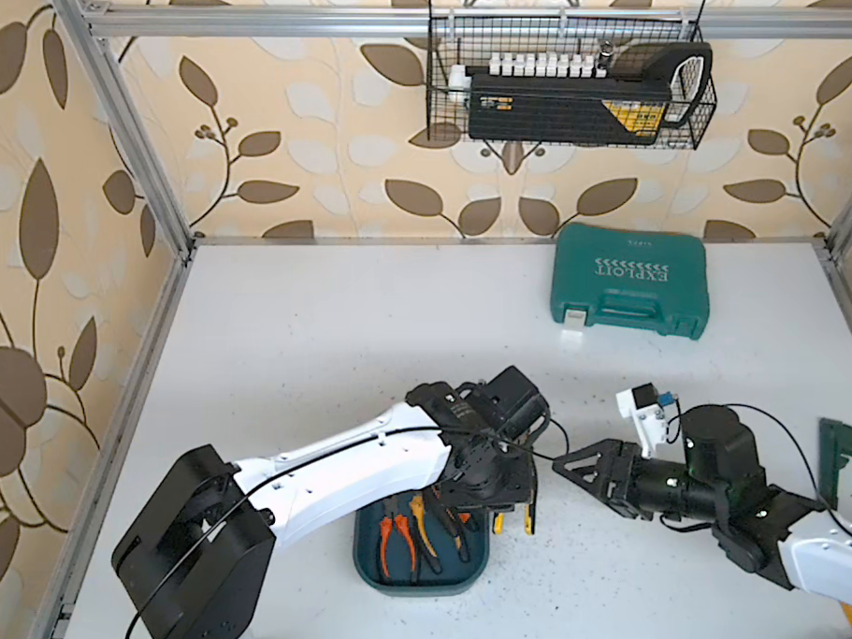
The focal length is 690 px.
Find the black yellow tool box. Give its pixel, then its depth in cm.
(628, 105), 85.3 cm
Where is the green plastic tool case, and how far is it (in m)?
(601, 275), 1.122 m
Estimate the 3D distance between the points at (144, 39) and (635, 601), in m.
1.004
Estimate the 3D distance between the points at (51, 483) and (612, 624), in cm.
71.6
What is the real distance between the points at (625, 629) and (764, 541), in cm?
28.6
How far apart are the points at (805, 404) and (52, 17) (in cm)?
118.0
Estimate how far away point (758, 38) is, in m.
0.978
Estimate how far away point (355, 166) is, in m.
1.145
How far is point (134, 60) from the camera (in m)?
1.005
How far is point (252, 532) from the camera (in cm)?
44.6
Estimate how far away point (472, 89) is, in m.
0.843
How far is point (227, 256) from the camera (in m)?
1.234
